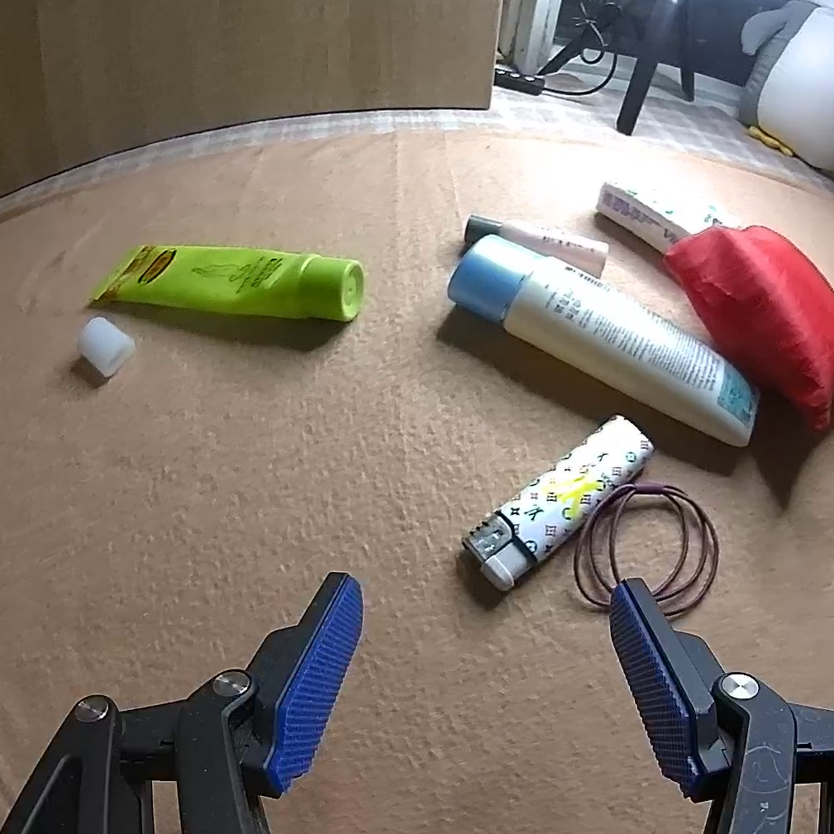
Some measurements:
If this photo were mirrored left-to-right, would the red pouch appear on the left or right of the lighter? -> Left.
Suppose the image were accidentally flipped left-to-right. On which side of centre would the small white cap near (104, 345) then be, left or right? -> Right.
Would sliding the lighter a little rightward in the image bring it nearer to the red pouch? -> Yes.
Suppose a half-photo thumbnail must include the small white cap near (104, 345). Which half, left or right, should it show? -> Left.
